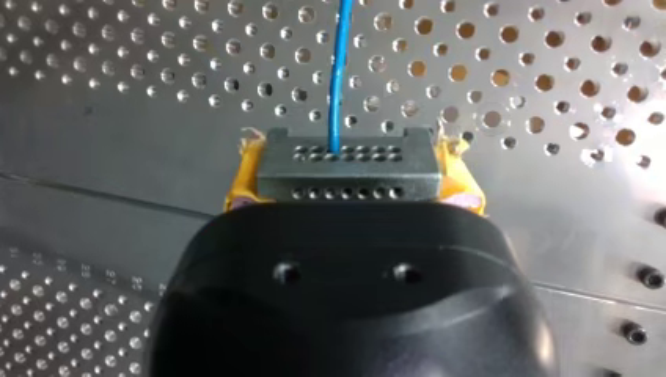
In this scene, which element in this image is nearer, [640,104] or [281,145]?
[281,145]

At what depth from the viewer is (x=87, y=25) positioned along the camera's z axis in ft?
0.913

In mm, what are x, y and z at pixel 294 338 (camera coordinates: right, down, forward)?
(-5, 21, 67)

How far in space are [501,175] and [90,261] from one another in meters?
0.266

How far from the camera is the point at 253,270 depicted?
7.8 centimetres

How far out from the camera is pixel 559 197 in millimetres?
232

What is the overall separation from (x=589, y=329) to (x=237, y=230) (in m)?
0.223

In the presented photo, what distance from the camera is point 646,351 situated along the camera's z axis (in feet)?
0.778

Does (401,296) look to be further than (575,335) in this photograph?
No

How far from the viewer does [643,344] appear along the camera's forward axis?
23.7cm

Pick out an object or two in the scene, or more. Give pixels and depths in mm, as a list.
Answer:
- grey perforated connector (369, 157): 126 mm

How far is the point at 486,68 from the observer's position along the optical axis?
0.227 metres

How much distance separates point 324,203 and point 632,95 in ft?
0.622

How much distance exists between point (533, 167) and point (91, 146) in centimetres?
25.8

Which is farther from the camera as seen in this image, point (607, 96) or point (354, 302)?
point (607, 96)

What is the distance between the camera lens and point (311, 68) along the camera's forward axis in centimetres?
24.9

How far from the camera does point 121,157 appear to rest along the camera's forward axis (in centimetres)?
29.3

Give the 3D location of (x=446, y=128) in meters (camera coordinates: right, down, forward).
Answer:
(0.058, -0.033, 0.238)
